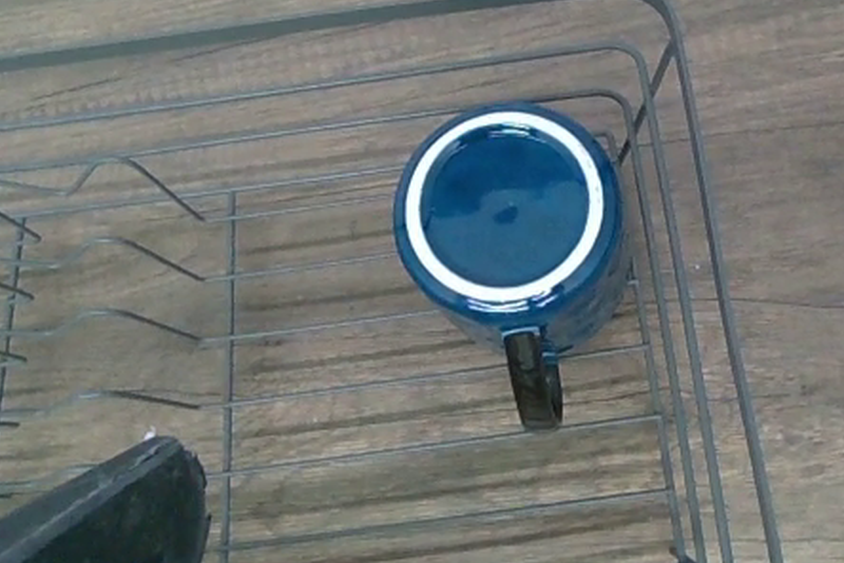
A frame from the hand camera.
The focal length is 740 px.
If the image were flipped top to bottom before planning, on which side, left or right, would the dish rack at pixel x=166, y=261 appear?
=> left
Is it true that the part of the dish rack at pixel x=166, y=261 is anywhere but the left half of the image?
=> no
